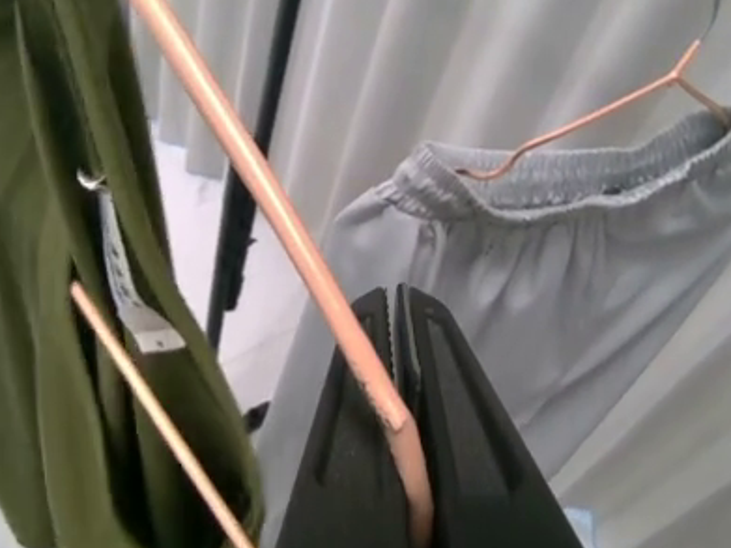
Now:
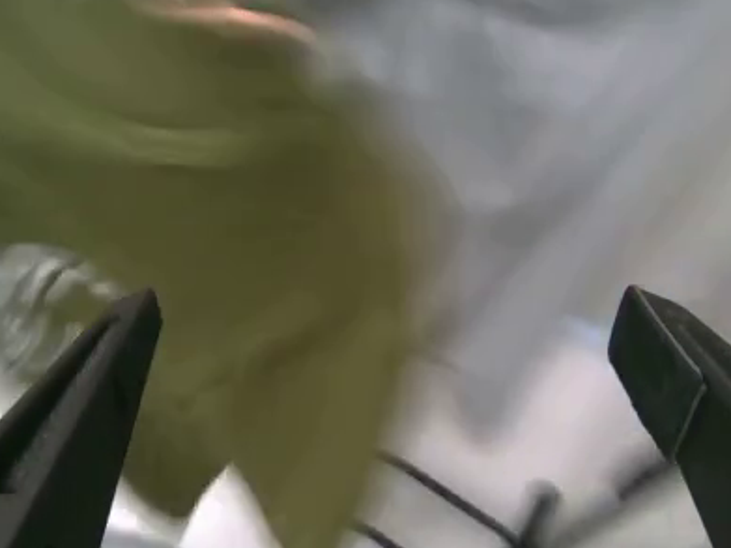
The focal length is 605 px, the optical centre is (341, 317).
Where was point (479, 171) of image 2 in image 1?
[537, 368]
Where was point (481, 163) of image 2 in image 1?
[541, 362]
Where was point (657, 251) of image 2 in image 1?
[659, 454]
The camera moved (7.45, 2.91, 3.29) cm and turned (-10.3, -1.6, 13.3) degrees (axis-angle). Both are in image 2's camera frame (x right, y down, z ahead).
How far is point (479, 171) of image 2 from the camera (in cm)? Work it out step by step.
In image 1: (537, 368)
Lens distortion: small
Without the rotation = (537, 368) rotated by (10.3, 1.6, -13.3) degrees = (551, 210)
Parallax in x = 551 - 479 = 72 px
Pixels from centre = 551 - 341 = 210 px
Depth = (focal length * move right - pixels from centre * move ahead) / parallax = (605 * 7.45 - 210 * 3.29) / 72 = (4507.25 - 690.9) / 72 = 3816.35 / 72 = 53.0 cm
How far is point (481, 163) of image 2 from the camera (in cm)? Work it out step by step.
In image 1: (541, 362)
Lens distortion: small
Without the rotation = (541, 362) rotated by (10.3, 1.6, -13.3) degrees = (554, 203)
Parallax in x = 554 - 481 = 73 px
Pixels from centre = 554 - 341 = 213 px
Depth = (focal length * move right - pixels from centre * move ahead) / parallax = (605 * 7.45 - 213 * 3.29) / 73 = (4507.25 - 700.77) / 73 = 3806.48 / 73 = 52.1 cm
